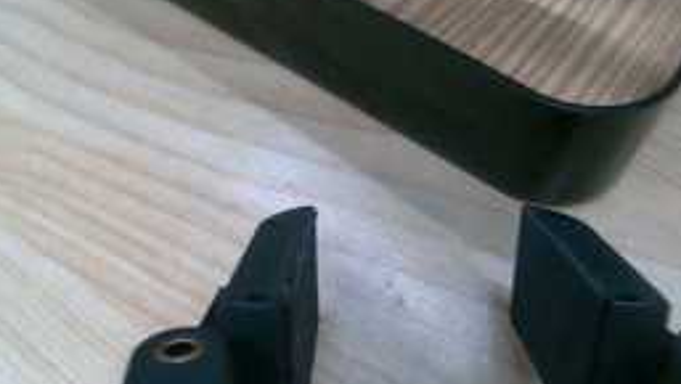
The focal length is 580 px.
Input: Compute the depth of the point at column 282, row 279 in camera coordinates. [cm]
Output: approximately 7.4cm
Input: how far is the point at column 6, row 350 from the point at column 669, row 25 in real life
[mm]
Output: approximately 160mm
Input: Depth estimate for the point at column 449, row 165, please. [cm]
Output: approximately 12.8cm
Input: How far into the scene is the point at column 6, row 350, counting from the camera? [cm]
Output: approximately 11.1cm
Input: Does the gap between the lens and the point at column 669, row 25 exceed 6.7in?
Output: no
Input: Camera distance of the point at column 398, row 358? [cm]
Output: approximately 10.4cm
